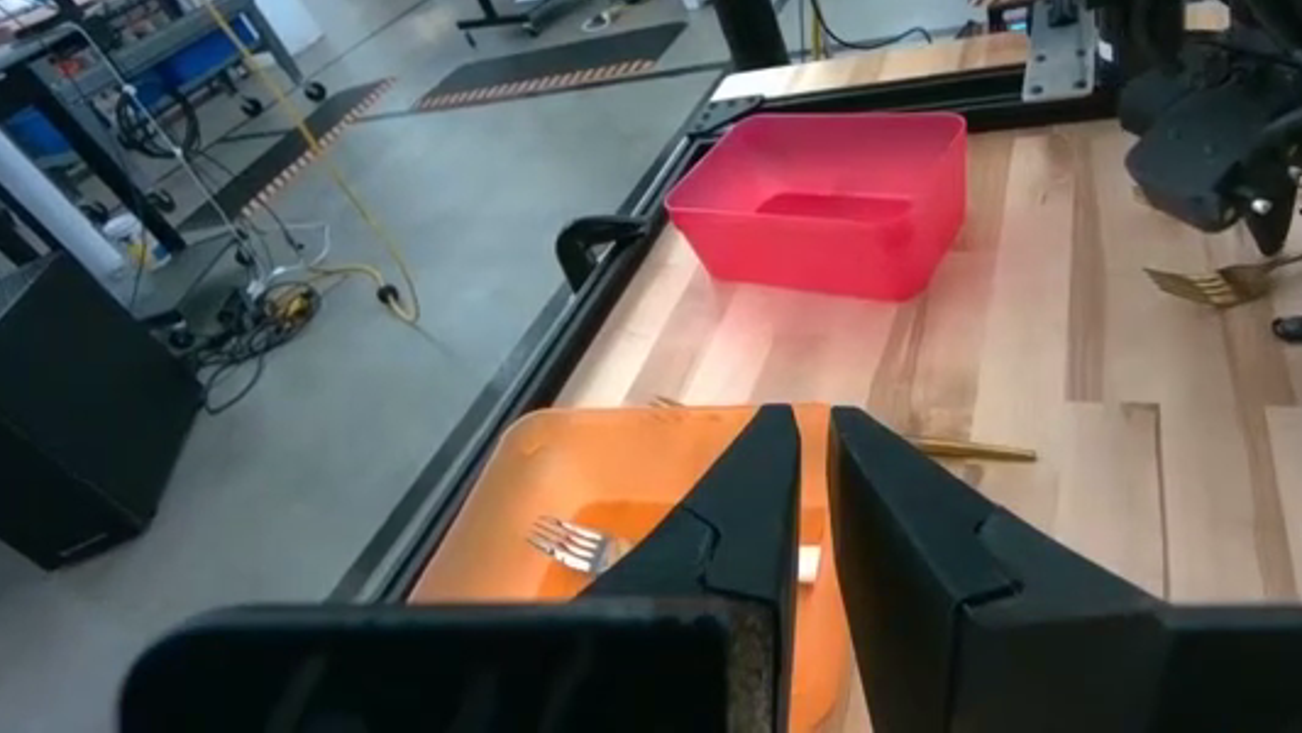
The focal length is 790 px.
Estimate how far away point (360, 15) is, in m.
5.718
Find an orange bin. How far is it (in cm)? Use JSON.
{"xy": [599, 467], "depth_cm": 43.3}
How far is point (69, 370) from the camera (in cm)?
201.4
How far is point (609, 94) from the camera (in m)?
3.396
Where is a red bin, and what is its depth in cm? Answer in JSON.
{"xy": [778, 230], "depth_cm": 50.3}
